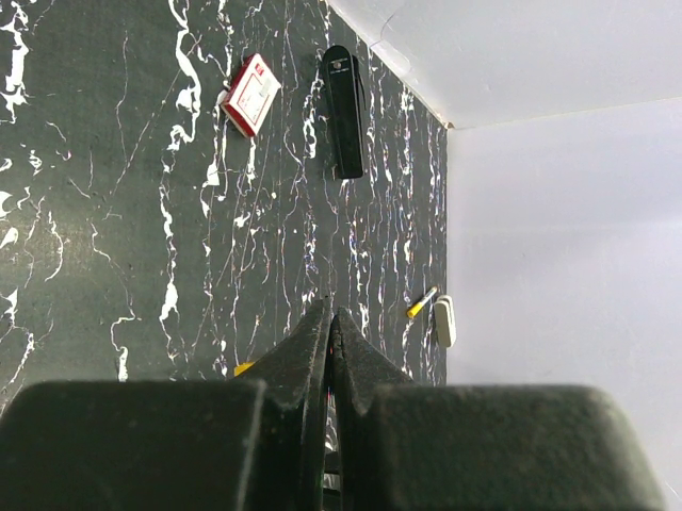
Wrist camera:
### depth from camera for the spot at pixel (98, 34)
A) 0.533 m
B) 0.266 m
B

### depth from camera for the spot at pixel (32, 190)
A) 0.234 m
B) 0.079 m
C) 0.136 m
A

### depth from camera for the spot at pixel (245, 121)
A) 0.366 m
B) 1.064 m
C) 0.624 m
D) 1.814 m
A

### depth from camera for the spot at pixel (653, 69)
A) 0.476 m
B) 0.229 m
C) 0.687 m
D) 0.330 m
C

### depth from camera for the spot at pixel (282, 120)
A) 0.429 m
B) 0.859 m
A

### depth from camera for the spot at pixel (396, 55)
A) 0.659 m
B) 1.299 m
A

